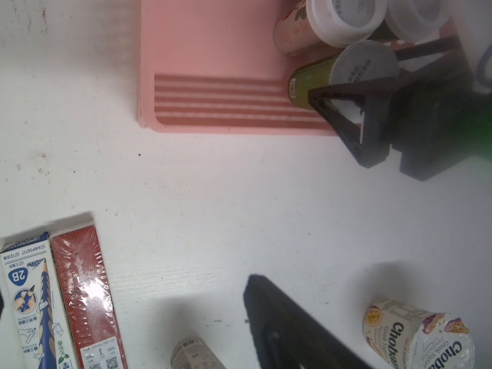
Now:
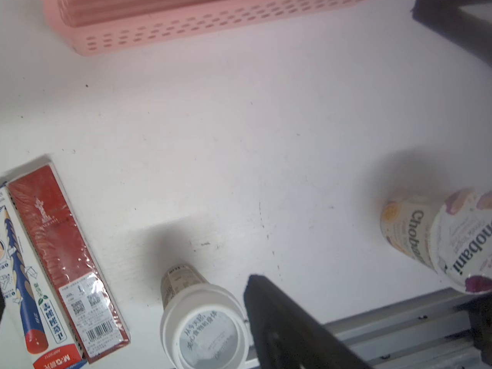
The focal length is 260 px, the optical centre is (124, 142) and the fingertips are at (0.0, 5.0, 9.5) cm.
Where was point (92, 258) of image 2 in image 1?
[117, 323]
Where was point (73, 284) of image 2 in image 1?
[95, 346]
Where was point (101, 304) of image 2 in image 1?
out of view
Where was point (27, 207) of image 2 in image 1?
[66, 263]
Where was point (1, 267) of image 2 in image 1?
[29, 319]
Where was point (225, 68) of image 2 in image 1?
[258, 164]
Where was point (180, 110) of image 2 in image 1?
[216, 194]
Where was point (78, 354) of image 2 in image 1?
out of view
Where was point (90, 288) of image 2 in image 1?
[110, 352]
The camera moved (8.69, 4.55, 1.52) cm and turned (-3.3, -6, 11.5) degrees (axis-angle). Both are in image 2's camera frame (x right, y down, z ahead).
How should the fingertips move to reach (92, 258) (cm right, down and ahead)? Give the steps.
In image 1: (117, 323)
Lens distortion: small
With the camera's turn undone = (117, 323) rotated by (3.3, 6, -11.5) degrees = (178, 298)
Disparity in x = 178 - 92 = 86 px
Pixels from centre = 178 - 124 = 54 px
Depth = (focal length · move right - pixels from centre · move ahead) / disparity = (260 · 8.69 - 54 · 1.52) / 86 = (2259.4 - 82.08) / 86 = 2177.32 / 86 = 25.3 cm
Right of the camera ≈ -3.2 cm
Down from the camera ≈ 10.6 cm
From the fingertips = (right, down, depth) - fingertips = (-3.2, 10.6, 25.3) - (0.0, 5.0, 9.5) = (-3.2, 5.6, 15.8) cm
Between the fingers? no
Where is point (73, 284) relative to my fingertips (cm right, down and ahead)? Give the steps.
In image 1: (95, 346)
Lens distortion: small
With the camera's turn undone = (95, 346) rotated by (3.3, 6, -11.5) degrees = (161, 322)
Disparity in x = 161 - 73 = 88 px
Pixels from centre = 161 - 124 = 37 px
Depth = (focal length · move right - pixels from centre · move ahead) / disparity = (260 · 8.69 - 37 · 1.52) / 88 = (2259.4 - 56.24) / 88 = 2203.16 / 88 = 25.0 cm
Right of the camera ≈ -4.9 cm
Down from the camera ≈ 12.8 cm
From the fingertips = (right, down, depth) - fingertips = (-4.9, 12.8, 25.0) - (0.0, 5.0, 9.5) = (-4.9, 7.8, 15.5) cm
Between the fingers? no
